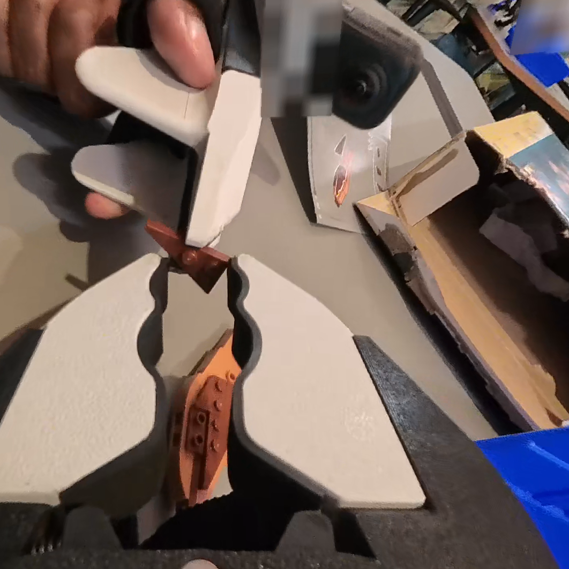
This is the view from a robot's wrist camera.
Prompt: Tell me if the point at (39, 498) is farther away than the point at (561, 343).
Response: No

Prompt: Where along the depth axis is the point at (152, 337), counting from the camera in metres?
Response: 0.099m

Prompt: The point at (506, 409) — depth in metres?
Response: 0.325m

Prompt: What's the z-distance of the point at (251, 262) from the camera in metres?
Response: 0.123m

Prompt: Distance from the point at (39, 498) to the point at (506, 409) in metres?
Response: 0.327m

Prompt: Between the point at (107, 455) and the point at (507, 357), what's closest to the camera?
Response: The point at (107, 455)

